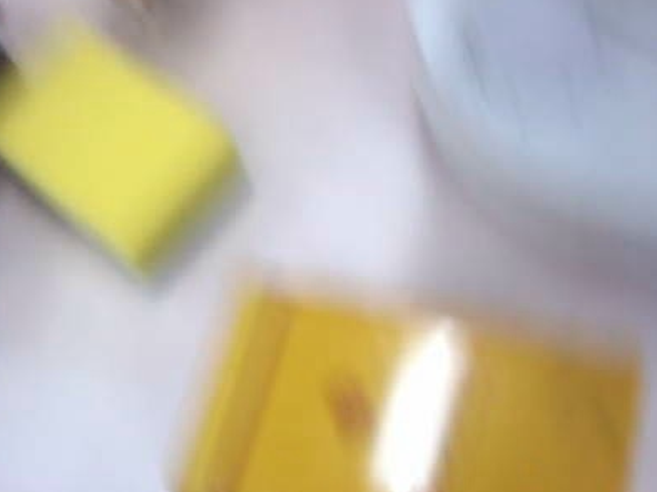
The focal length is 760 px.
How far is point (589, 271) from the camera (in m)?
0.297
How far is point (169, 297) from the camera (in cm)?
32.6
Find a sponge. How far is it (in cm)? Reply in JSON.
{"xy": [126, 156], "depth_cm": 31.6}
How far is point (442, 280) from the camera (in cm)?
30.8
